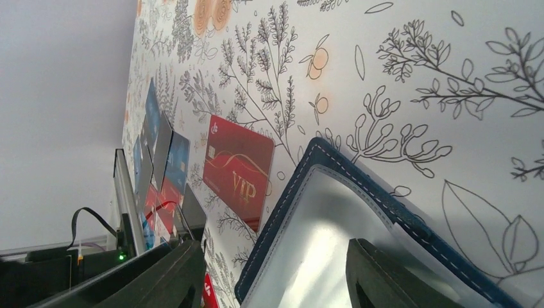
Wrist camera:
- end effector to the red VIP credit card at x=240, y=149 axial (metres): 0.085
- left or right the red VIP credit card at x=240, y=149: left
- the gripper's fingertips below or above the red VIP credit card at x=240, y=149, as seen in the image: below
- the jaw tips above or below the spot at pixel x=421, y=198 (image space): below
